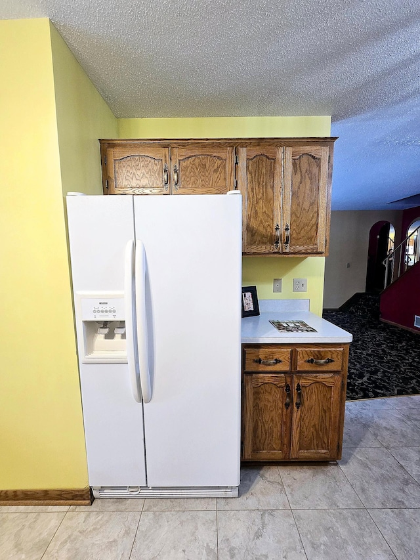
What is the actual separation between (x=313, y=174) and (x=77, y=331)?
6.20ft

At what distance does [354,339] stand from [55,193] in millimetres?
4904

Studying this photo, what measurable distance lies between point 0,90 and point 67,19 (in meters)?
0.49

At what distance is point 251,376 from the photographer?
1.73 meters

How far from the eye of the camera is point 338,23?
4.28 ft

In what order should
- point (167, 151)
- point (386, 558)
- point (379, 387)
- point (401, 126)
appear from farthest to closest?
point (379, 387) > point (401, 126) > point (167, 151) > point (386, 558)

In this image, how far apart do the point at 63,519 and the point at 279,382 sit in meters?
1.51

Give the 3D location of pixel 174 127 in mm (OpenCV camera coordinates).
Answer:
(-300, -1279, 2201)

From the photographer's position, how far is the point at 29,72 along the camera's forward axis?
135cm

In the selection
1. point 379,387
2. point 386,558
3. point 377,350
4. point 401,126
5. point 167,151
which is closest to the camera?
point 386,558

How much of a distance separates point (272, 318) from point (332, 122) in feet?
5.77

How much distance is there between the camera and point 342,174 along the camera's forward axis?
12.4 ft

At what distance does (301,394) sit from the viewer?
5.71 ft

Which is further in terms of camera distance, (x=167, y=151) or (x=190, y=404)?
(x=167, y=151)

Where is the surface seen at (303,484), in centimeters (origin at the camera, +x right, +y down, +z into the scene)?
(62, 135, 172)

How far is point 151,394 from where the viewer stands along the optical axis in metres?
1.52

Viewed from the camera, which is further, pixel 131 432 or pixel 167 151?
pixel 167 151

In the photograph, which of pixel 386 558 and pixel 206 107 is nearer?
pixel 386 558

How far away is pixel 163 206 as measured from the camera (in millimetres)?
1404

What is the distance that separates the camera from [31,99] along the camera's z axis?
1366 mm

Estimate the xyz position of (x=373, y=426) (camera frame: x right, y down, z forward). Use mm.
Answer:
(1451, 1302, 2332)

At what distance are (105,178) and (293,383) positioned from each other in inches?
77.7

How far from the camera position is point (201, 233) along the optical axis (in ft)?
4.70
